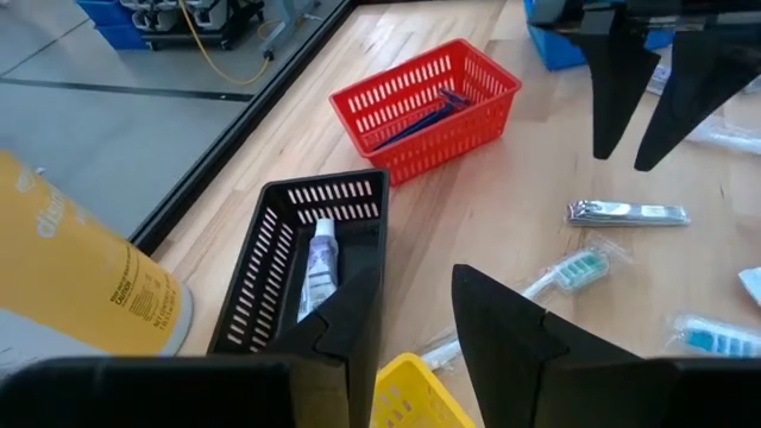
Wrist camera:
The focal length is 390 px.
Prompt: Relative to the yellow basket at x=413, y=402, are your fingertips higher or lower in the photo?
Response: higher

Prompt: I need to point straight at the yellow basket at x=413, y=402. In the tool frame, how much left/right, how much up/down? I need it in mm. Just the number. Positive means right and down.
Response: [6, 118]

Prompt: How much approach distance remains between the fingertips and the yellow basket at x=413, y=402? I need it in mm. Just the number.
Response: 72

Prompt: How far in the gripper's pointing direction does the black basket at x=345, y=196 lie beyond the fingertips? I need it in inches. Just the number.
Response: 8.5

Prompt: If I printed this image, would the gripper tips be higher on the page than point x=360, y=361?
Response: yes

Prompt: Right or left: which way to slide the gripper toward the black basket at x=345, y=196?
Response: left

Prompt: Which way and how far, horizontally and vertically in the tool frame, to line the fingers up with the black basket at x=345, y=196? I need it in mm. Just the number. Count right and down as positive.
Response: [-43, 39]

